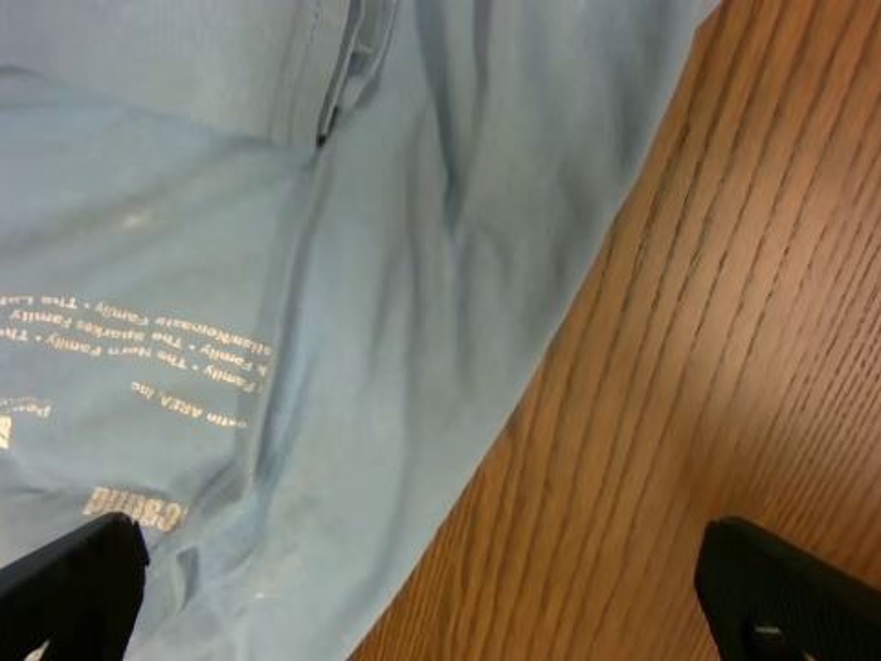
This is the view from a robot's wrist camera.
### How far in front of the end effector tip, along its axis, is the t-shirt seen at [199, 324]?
The t-shirt seen at [199, 324] is 143 millimeters ahead.

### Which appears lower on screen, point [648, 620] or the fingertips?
Point [648, 620] is lower in the photo.

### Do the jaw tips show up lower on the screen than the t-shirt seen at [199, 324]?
Yes.

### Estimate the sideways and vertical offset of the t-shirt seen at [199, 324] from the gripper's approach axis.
The gripper should go 89 millimeters to the left and 26 millimeters down.

